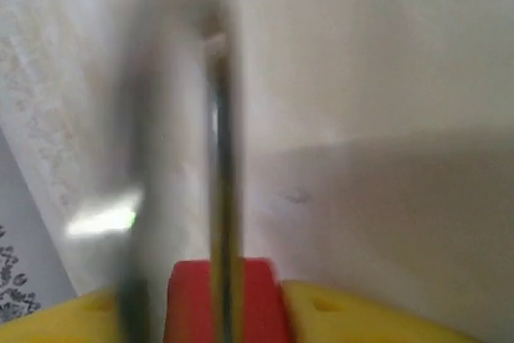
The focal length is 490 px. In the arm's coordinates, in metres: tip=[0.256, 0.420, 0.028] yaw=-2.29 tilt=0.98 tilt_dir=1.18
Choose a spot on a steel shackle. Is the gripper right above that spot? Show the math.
Steel shackle: pixel (224, 139)
Where the gripper would land: (286, 256)
Error right in the picture ~ -0.022 m
Error up in the picture ~ 0.017 m
Picture right, in the arm's axes = (cos(yaw), sin(yaw)) = (cos(-2.29), sin(-2.29)) = (-0.659, -0.752)
Picture up, in the arm's axes = (-sin(yaw), cos(yaw)) = (0.752, -0.659)
Move = error right * picture right + error up * picture up = -0.022 * (-0.659, -0.752) + 0.017 * (0.752, -0.659) = (0.027, 0.005) m
Goal = tip + move = (0.256, 0.420) + (0.027, 0.005) = (0.283, 0.425) m
Distance to move = sqrt(0.027**2 + 0.005**2) = 0.027 m
Lined up (within 0.02 m)? 0.027 >= 0.02, so no
